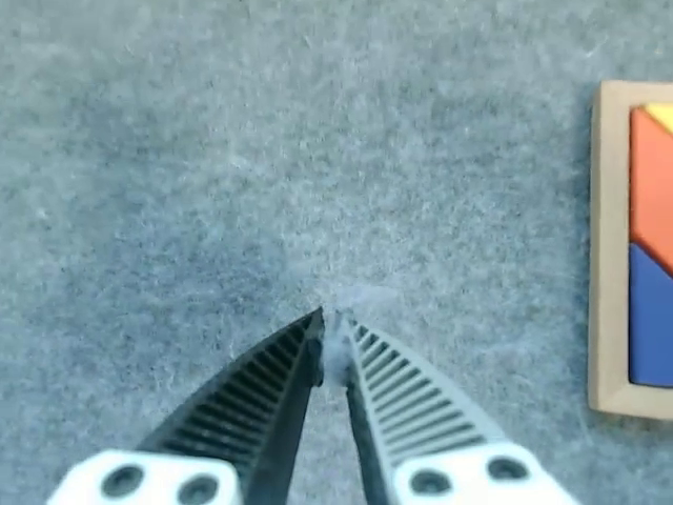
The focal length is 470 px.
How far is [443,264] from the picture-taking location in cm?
18.2

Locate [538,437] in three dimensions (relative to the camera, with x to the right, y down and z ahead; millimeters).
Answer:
(70, 64, 164)

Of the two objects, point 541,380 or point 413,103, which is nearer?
point 541,380

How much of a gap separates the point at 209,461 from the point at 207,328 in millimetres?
117

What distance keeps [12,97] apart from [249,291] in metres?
0.155

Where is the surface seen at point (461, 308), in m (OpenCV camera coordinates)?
(0.047, 0.021, 0.178)

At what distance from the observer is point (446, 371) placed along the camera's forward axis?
0.569 ft

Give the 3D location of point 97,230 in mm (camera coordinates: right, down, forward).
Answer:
(-103, -9, 205)

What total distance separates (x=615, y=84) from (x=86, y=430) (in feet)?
0.797

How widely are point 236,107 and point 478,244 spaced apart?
0.119m

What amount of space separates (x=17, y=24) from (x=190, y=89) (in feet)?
0.349

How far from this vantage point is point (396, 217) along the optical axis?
189 millimetres

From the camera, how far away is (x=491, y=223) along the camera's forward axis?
7.23 inches

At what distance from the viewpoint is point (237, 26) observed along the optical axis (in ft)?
0.720

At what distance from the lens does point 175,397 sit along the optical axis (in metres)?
0.184

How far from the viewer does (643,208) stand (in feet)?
0.554

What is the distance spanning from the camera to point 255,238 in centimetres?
19.5

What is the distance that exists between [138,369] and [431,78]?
0.554 feet

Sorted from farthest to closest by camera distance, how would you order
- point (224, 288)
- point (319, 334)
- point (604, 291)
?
point (224, 288) → point (604, 291) → point (319, 334)

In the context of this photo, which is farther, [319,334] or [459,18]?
[459,18]

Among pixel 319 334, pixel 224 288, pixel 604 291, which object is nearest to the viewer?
pixel 319 334

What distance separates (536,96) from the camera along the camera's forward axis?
0.633 ft
